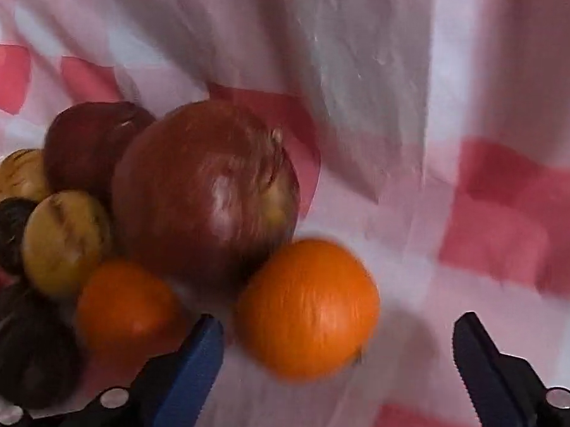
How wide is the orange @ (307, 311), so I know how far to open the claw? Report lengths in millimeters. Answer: Approximately 40 mm.
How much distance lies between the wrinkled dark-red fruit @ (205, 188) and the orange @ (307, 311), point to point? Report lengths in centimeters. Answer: 4.3 cm or so.
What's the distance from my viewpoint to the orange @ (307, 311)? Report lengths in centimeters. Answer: 9.7 cm from the camera.
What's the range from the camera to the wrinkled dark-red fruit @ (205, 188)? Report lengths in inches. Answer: The depth is 4.0 in.
